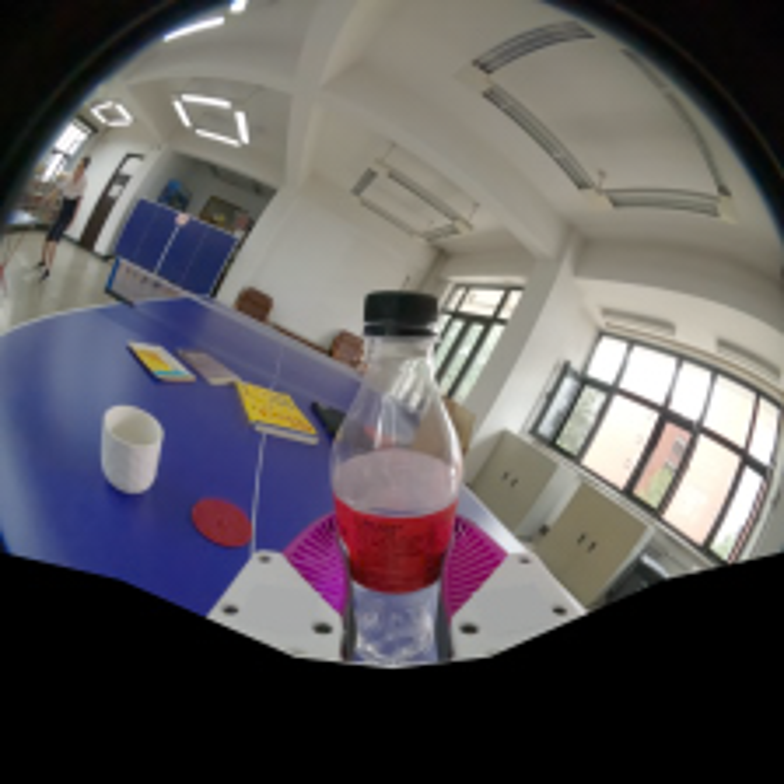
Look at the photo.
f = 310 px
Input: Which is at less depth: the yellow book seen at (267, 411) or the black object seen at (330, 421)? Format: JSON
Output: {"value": "yellow book"}
